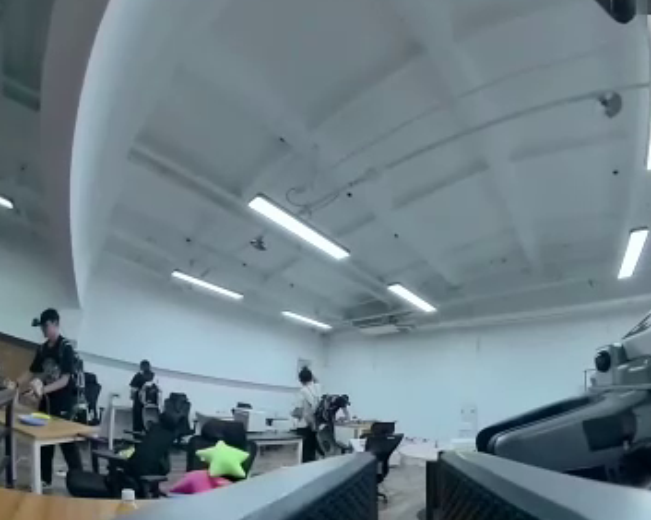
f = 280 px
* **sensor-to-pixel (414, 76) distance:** 2.24 m
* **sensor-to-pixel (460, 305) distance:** 5.06 m
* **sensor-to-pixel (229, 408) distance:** 5.59 m
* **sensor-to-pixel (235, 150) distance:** 3.28 m
